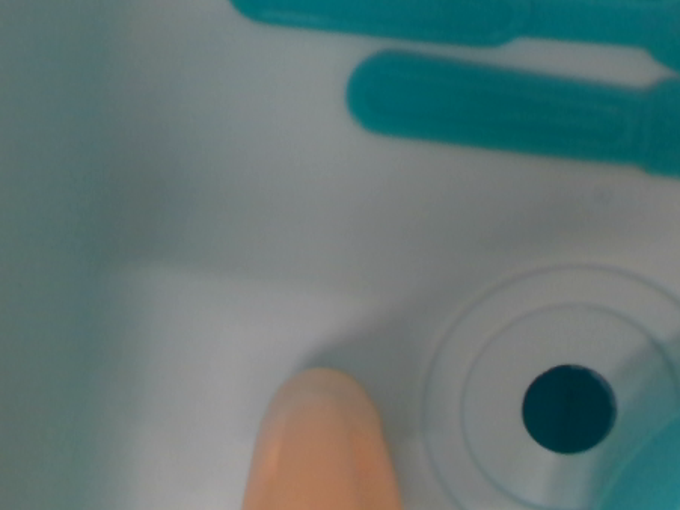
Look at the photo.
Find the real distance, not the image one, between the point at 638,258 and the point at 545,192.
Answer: 2.2cm
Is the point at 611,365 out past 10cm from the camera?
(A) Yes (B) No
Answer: A
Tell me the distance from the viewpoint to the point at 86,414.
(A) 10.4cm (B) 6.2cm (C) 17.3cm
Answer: C
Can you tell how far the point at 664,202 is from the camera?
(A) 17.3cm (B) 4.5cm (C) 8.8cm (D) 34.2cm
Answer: A
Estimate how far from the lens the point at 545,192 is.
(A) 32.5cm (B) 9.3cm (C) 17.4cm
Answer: C
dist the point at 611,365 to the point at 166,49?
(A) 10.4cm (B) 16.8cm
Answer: A
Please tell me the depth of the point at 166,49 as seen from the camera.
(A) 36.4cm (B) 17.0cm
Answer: B
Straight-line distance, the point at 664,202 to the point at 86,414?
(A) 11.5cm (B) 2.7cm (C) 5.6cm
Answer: A
